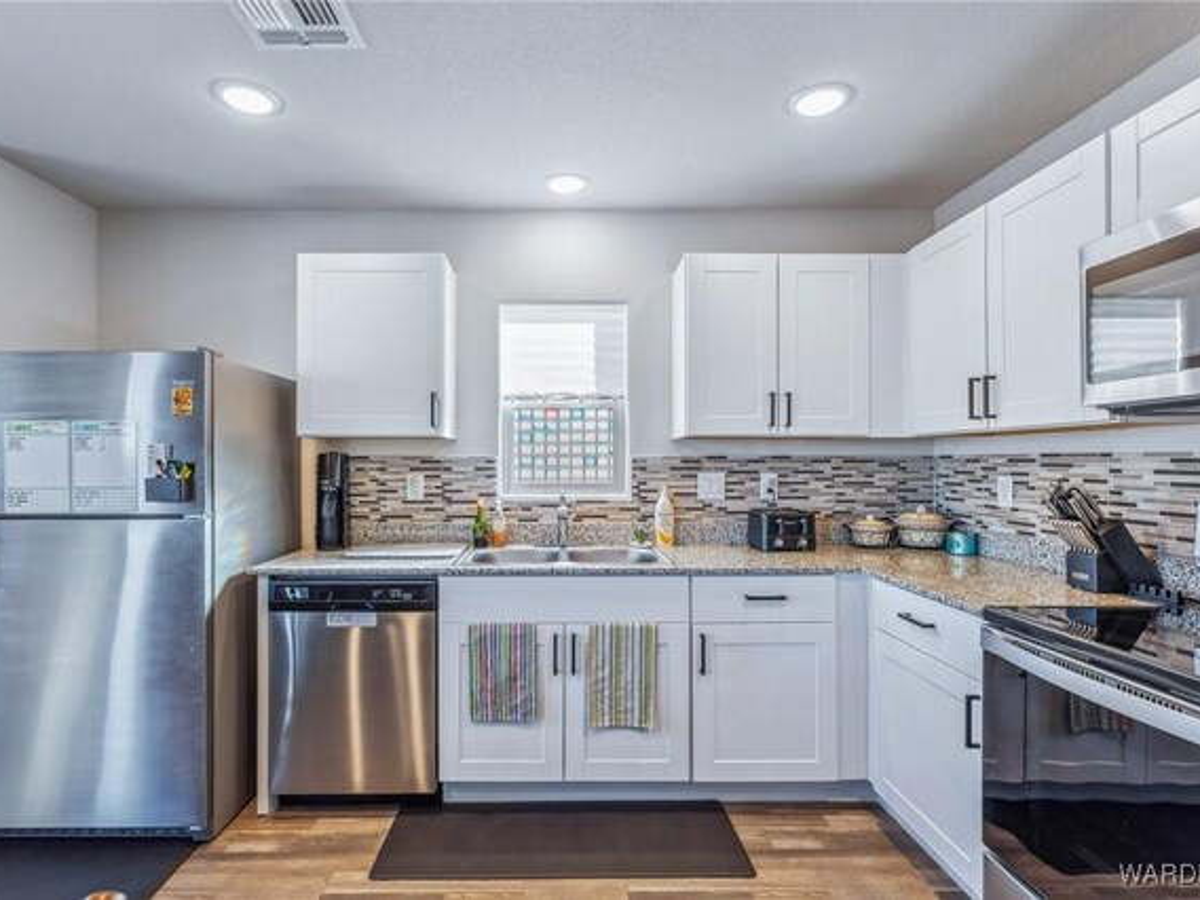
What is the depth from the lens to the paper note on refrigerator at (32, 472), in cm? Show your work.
Edges: (37, 419), (37, 513)
Physical size parallel to the image plane ≈ 31.1 cm
Size in pixels = 513 - 419 = 94 px
Focal length ≈ 640 px
Distance from the camera = focal length × physical size / size in pixels = 640 × 31.1 / 94 = 211.7 cm
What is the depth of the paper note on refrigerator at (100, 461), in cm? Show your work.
Edges: (104, 420), (104, 513)
Physical size parallel to the image plane ≈ 31.1 cm
Size in pixels = 513 - 420 = 93 px
Distance from the camera = focal length × physical size / size in pixels = 640 × 31.1 / 93 = 214.0 cm
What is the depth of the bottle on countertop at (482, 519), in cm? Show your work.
Edges: (480, 496), (477, 548)
Physical size parallel to the image plane ≈ 23.2 cm
Size in pixels = √((480 - 477)² + (548 - 496)²) = 52 px
Distance from the camera = focal length × physical size / size in pixels = 640 × 23.2 / 52 = 285.5 cm
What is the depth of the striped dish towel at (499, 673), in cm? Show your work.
Edges: (503, 622), (503, 724)
Physical size parallel to the image plane ≈ 36.8 cm
Size in pixels = 724 - 622 = 102 px
Distance from the camera = focal length × physical size / size in pixels = 640 × 36.8 / 102 = 230.9 cm
